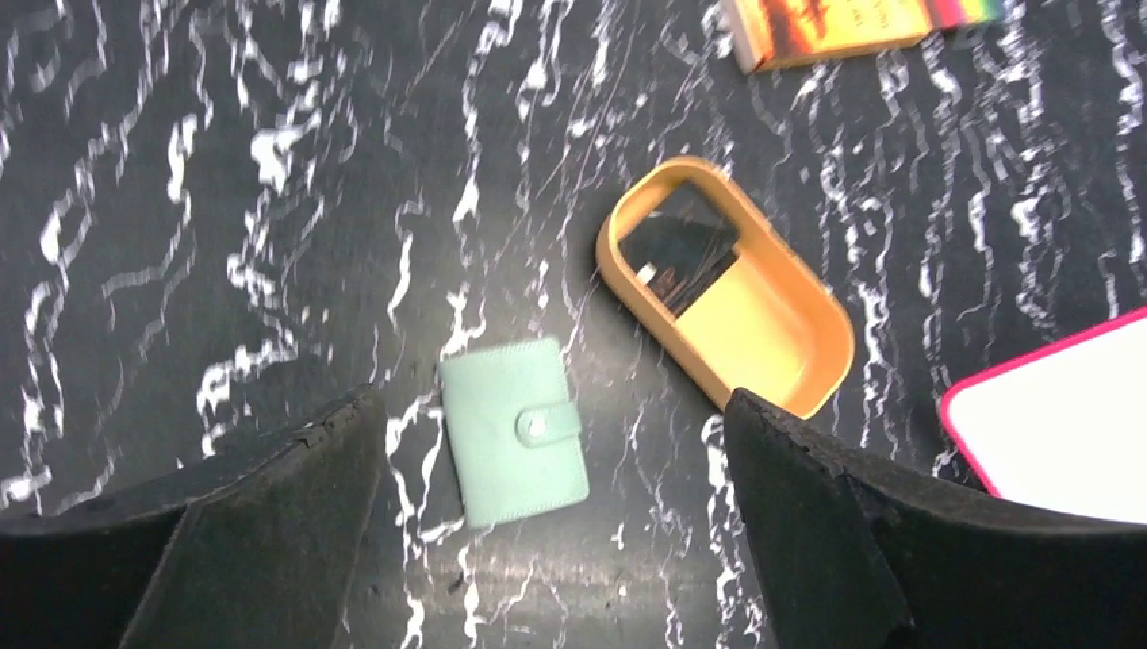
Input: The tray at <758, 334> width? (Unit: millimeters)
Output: 110
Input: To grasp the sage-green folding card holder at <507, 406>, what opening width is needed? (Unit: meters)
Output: 0.080
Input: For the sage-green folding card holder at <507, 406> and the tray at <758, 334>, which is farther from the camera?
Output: tray
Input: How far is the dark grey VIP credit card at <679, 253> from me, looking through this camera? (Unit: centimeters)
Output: 39.7
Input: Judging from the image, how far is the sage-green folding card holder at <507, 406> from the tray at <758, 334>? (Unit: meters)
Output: 0.192
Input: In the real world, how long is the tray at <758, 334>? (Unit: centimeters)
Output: 19.2
